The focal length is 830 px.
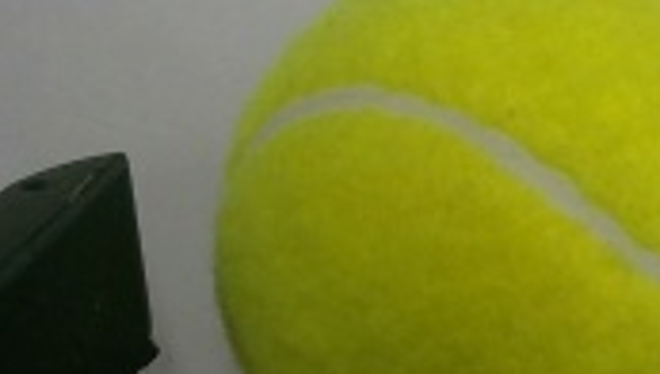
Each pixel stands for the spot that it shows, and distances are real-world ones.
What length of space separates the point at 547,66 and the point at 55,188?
2.11 inches

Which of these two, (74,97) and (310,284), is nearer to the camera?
(310,284)

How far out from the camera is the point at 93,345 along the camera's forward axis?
8.9 cm

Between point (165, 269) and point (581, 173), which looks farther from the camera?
point (165, 269)

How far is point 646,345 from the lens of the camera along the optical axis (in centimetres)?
7.1

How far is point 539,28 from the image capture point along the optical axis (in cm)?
7.0

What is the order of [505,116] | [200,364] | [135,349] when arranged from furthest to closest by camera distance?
[200,364]
[135,349]
[505,116]

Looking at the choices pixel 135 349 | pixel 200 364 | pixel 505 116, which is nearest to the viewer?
pixel 505 116

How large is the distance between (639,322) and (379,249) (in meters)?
0.02

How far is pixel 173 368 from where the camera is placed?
5.09 inches

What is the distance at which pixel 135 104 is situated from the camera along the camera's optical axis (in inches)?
5.62

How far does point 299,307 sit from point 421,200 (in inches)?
0.86

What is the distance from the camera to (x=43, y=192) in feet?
0.30

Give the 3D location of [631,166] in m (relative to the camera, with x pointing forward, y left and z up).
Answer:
(0.070, -0.027, 0.002)

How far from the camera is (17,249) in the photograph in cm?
7.8

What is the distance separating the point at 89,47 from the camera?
0.482 ft

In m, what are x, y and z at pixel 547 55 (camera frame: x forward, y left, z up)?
(0.067, -0.018, 0.011)

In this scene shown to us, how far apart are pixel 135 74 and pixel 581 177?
0.306 feet

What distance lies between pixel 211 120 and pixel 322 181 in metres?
0.07

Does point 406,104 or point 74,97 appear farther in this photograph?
point 74,97

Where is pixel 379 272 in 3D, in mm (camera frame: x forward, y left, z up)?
(74, -5, -8)

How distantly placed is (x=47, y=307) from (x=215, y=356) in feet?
0.17

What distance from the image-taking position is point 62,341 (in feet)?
0.27
